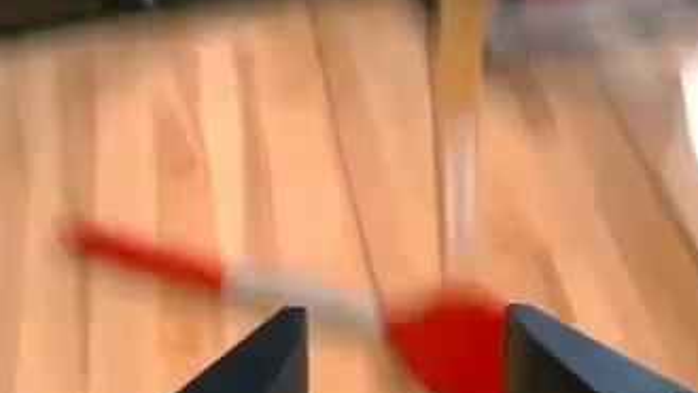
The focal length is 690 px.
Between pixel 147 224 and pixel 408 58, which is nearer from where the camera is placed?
pixel 147 224

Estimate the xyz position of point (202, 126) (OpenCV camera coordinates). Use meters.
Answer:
(-0.114, -0.054, 0.545)

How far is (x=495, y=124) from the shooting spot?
53.1cm

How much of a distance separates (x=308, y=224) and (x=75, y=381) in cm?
18.1

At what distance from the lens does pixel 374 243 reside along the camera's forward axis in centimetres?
47.4

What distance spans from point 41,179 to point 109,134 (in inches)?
2.41

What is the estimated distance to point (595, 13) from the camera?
550 millimetres

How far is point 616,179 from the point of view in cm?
49.5

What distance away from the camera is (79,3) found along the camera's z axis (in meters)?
0.617

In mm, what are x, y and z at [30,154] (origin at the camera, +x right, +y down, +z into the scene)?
(-247, -33, 537)

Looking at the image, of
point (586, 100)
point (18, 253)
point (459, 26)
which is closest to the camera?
point (459, 26)

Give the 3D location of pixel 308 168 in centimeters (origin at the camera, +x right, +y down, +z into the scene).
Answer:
(-3.0, -2.0, 51.5)

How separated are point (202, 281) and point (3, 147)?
0.702ft

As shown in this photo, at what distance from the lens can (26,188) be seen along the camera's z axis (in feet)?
1.697

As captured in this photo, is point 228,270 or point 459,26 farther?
point 228,270

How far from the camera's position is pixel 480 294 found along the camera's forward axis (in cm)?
41.7

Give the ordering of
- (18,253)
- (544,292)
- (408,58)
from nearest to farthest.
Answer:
(544,292) < (18,253) < (408,58)

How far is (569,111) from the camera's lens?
21.03 inches

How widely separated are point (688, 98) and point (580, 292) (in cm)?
14.2

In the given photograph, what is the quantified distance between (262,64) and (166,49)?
8.7 centimetres

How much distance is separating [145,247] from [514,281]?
24.9 cm

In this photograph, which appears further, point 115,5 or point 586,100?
point 115,5

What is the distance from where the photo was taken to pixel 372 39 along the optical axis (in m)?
0.593
